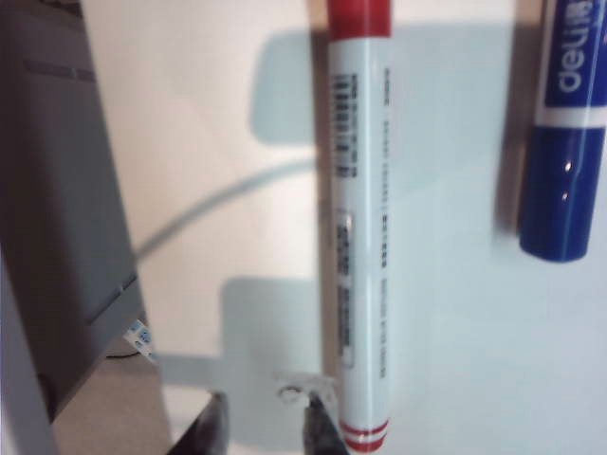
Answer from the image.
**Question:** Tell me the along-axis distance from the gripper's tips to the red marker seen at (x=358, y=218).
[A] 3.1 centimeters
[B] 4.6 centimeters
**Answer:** [A]

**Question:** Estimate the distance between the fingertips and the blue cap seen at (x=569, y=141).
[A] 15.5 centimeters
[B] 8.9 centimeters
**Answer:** [B]

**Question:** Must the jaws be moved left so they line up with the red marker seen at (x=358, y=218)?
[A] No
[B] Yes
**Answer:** [A]

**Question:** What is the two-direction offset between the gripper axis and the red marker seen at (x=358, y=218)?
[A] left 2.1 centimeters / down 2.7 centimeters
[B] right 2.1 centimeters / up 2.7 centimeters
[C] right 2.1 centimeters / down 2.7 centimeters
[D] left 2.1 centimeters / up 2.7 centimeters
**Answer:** [B]

